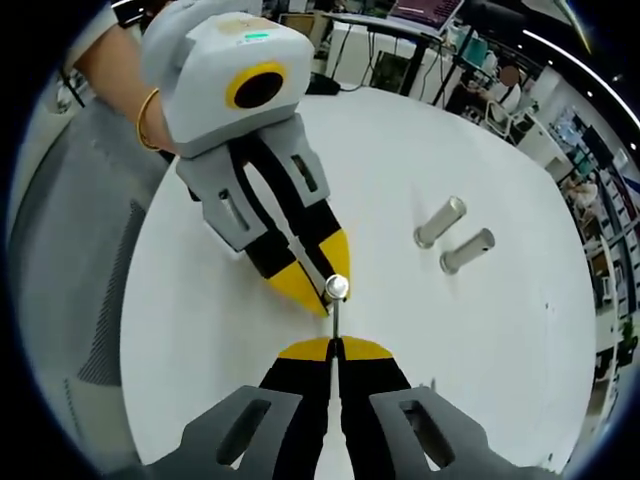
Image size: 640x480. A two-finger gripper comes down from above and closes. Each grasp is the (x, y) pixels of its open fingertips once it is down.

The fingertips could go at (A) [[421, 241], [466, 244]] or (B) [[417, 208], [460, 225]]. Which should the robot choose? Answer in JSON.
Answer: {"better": "B", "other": "slips"}

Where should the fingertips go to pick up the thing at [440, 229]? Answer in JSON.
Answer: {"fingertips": [[426, 206], [454, 239]]}

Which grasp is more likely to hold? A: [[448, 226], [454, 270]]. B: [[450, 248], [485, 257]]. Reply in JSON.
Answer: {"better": "B", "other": "slips"}

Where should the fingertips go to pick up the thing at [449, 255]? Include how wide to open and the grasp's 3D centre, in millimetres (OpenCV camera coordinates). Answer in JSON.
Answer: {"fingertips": [[458, 233], [477, 270]], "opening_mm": 41, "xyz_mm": [132, 7, 172]}

